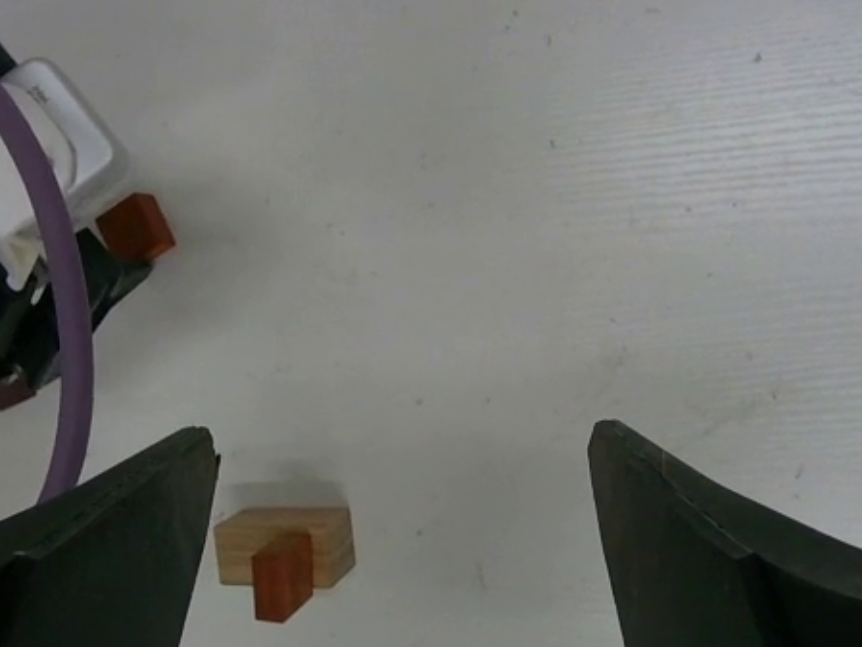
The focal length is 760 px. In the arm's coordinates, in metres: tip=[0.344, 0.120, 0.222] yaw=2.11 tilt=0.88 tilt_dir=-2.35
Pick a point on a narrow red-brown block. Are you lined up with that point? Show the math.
Narrow red-brown block: pixel (281, 565)
Where the gripper would land if lowered straight down: (548, 367)
Error right in the picture: about -0.106 m
Error up in the picture: about -0.080 m
Picture right, in the arm's axes = (cos(yaw), sin(yaw)) = (cos(2.11), sin(2.11)) = (-0.513, 0.858)
Picture up, in the arm's axes = (-sin(yaw), cos(yaw)) = (-0.858, -0.513)
Move = error right * picture right + error up * picture up = -0.106 * (-0.513, 0.858) + (-0.080) * (-0.858, -0.513) = (0.123, -0.050) m
New position = tip + move = (0.344, 0.120) + (0.123, -0.050) = (0.467, 0.070) m
Length of the move = sqrt(0.123^2 + (-0.050)^2) = 0.133 m
Lined up (within 0.02 m)? 0.133 >= 0.02, so no
